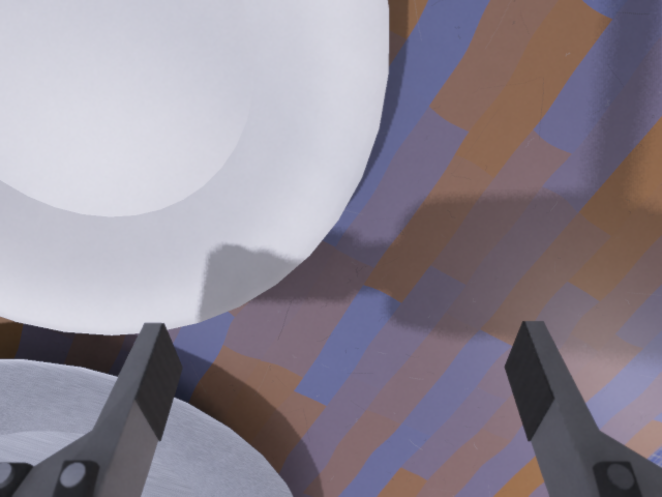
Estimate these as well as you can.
How far is the plate seen at 176,151 from where the picture was taken? Answer: About 14.8cm from the camera.
What depth does the camera see pixel 439,57 at? Answer: The camera is 14.4cm from pixel 439,57.
Measure the plate seen at 176,151 to pixel 62,95, straight line. Answer: It's about 3.6cm.
